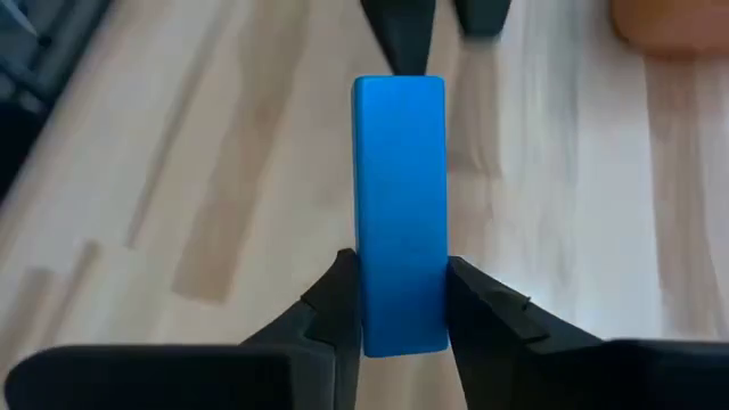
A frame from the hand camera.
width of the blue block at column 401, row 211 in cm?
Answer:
2.4
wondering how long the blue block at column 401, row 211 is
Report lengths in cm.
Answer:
7.4
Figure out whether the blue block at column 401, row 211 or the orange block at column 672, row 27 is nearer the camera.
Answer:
blue block
